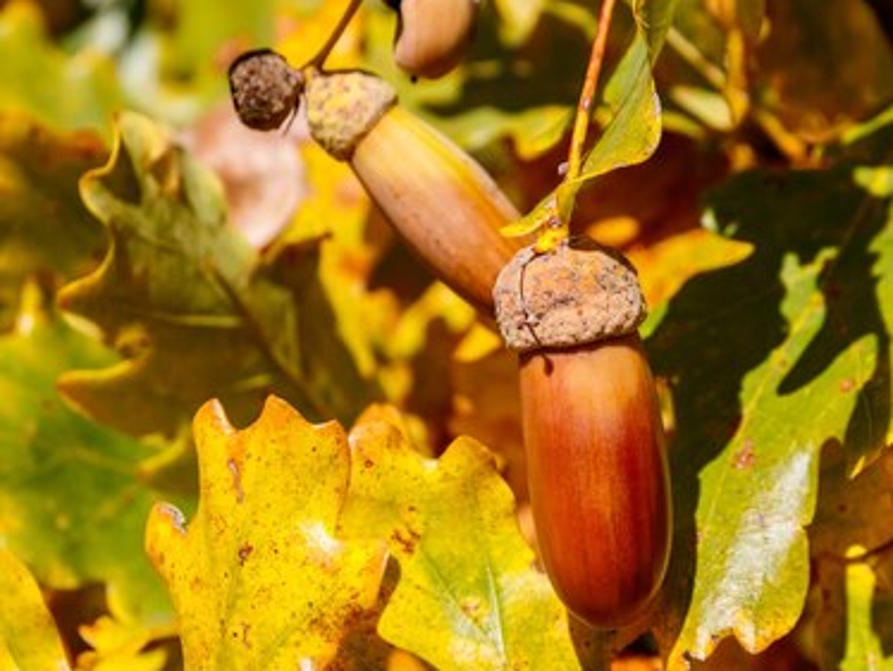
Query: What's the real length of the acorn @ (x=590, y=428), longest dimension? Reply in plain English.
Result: At full length, the acorn @ (x=590, y=428) measures close to 3.9 cm.
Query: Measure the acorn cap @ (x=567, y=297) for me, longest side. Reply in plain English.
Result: A ruler laid along the acorn cap @ (x=567, y=297) would read about 1.5 cm.
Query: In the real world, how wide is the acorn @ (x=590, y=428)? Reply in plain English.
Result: To grasp the acorn @ (x=590, y=428), the gripper must open about 1.4 cm.
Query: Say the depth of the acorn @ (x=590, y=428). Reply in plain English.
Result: The distance between the lens and the acorn @ (x=590, y=428) is 31.7 cm.
